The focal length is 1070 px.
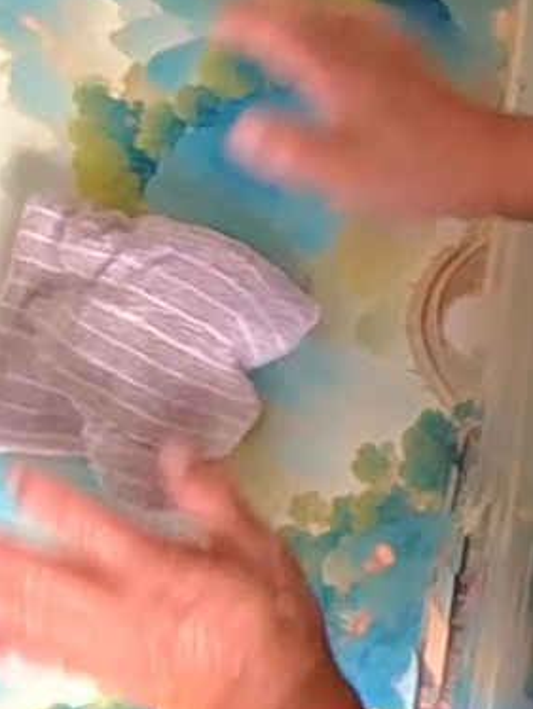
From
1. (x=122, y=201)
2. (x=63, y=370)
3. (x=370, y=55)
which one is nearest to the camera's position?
(x=370, y=55)

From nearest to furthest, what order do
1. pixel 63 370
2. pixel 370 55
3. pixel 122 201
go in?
pixel 370 55 < pixel 63 370 < pixel 122 201

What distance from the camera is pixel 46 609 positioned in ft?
1.40

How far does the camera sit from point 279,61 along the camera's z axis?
0.45 m

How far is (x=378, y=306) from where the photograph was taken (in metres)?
0.54

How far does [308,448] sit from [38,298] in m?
0.15

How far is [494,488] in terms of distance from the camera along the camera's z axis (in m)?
0.53

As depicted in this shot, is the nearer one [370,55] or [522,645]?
[370,55]

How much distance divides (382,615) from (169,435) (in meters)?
0.14

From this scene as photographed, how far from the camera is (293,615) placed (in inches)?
16.68

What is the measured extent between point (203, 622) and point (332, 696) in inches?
2.19

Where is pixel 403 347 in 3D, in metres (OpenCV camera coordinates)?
(0.069, -0.004, 0.538)

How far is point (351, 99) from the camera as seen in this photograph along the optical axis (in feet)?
1.42

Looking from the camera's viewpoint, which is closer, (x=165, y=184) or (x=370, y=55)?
(x=370, y=55)

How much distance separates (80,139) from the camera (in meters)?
0.56

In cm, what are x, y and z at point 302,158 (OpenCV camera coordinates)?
(1.5, -8.2, 43.7)

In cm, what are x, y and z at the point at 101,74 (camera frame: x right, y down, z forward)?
(-8.9, -15.1, 56.9)

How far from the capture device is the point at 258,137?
44.5 cm

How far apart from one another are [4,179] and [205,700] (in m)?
0.28

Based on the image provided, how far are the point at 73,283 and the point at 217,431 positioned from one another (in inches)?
3.97

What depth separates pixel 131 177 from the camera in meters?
0.56

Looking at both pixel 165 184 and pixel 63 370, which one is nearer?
pixel 63 370

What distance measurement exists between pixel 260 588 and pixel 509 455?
0.16 metres
